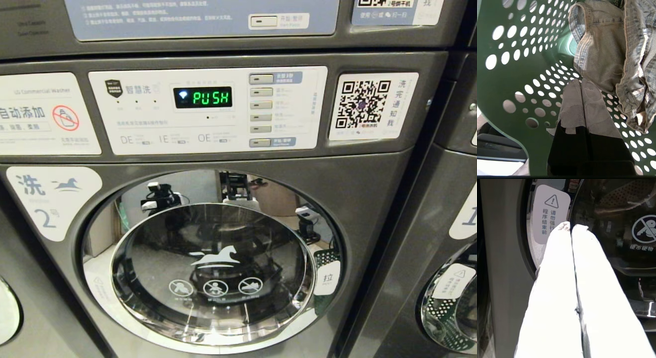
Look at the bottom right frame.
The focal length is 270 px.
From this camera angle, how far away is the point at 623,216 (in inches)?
16.59

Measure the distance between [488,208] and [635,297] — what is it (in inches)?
13.17

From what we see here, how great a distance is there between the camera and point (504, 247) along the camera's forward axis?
0.447m

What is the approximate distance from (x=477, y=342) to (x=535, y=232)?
0.471 m

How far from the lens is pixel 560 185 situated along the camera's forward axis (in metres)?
0.365

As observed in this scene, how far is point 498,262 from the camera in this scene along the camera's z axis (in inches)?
18.85

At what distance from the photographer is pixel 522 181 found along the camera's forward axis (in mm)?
360

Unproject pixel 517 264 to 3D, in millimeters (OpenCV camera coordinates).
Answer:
(-87, -8, 470)

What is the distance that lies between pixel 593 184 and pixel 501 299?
0.992 feet

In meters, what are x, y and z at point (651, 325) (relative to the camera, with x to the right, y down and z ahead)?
(0.178, 0.118, 0.588)

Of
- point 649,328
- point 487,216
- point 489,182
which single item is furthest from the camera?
point 649,328

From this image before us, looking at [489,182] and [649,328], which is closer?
[489,182]

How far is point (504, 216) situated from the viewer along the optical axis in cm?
40.0

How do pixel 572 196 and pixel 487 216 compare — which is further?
pixel 487 216

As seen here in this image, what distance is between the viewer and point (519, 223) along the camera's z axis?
408mm

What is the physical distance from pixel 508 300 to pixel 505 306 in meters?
0.025

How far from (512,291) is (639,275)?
24.7 centimetres

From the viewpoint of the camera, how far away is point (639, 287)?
54.4 cm

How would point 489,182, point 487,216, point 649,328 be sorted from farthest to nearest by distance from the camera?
1. point 649,328
2. point 487,216
3. point 489,182

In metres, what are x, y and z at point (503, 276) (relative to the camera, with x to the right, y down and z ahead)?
(-0.119, 0.013, 0.497)

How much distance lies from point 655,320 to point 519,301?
11.16 inches

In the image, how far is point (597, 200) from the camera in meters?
0.394

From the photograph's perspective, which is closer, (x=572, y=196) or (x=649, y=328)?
(x=572, y=196)
